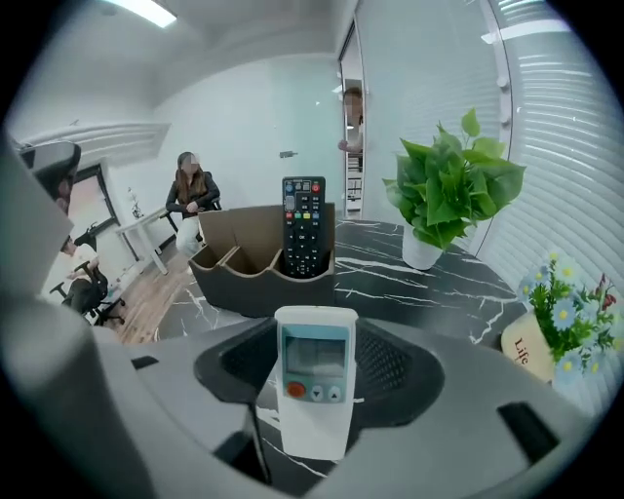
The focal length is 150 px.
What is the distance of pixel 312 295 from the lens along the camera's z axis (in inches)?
7.30

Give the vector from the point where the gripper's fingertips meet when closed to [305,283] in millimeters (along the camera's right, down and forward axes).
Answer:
(-7, -11, 69)

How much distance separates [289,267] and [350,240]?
26.0 cm

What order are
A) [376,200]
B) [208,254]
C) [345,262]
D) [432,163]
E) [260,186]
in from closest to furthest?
[432,163]
[208,254]
[345,262]
[376,200]
[260,186]

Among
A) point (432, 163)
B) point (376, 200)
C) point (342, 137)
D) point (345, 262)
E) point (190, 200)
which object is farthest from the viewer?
point (342, 137)

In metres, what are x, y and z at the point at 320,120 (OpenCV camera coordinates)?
(0.046, -1.712, 1.615)

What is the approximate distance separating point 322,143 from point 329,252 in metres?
2.144

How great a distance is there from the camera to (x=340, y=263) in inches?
13.35

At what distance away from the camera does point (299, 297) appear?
0.622ft

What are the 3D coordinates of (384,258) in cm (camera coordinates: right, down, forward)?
(16.4, 2.6, 33.9)

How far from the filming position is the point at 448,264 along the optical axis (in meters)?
0.299

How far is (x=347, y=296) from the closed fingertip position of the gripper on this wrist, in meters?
0.170

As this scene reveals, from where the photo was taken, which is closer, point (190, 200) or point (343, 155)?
point (190, 200)

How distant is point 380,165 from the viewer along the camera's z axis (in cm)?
88.9

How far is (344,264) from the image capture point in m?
0.335

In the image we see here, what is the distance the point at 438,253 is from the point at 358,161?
7.747 ft

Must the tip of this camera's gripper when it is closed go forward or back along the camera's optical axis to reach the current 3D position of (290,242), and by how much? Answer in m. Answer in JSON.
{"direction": "forward", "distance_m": 0.079}

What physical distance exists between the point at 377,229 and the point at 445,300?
292mm

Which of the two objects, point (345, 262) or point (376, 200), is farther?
point (376, 200)

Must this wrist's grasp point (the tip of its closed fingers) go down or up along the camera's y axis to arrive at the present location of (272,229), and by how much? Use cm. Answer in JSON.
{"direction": "up", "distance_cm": 8.1}

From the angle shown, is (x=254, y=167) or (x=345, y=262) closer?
(x=345, y=262)

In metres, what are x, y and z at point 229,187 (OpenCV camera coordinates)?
(-1.396, -0.971, 2.072)

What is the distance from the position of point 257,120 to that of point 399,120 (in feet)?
6.310

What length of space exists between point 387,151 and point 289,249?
3.133 ft

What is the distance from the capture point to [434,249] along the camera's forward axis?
24.5cm

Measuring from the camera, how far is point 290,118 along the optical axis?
61.59 inches

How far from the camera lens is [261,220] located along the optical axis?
0.212 m
